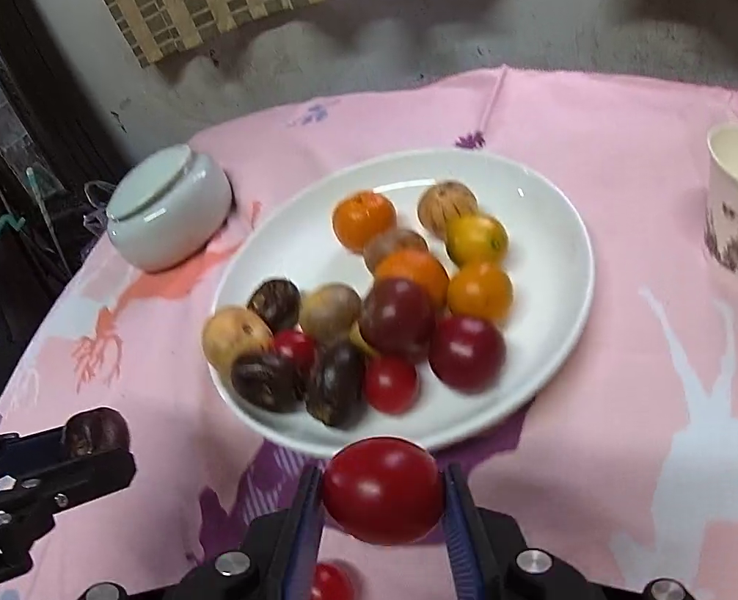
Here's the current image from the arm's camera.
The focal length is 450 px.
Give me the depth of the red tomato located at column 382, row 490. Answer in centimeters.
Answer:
10.5 cm
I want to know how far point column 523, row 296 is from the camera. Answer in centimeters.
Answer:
26.7 cm
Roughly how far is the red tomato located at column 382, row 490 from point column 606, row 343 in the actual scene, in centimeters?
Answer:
18.5 cm
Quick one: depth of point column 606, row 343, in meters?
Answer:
0.232 m
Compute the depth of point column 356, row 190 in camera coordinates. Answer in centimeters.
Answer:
37.0 cm
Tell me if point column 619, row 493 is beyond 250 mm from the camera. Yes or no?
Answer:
No
